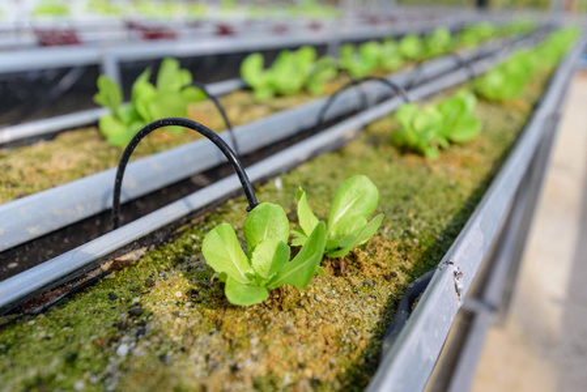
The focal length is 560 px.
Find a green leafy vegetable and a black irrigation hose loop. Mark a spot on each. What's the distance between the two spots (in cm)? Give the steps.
Green leafy vegetable: pixel (262, 255), depth ≈ 50.1 cm
Black irrigation hose loop: pixel (195, 128), depth ≈ 49.7 cm
Difference in the image plane ≈ 12.8 cm
Depth difference = 50.1 − 49.7 = 0.4 cm
Distance = √(difference in the image plane² + depth difference²) = √(12.8² + 0.4²) = 12.8 cm
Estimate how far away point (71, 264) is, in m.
0.52
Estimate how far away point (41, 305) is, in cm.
49.8
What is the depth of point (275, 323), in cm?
48.8
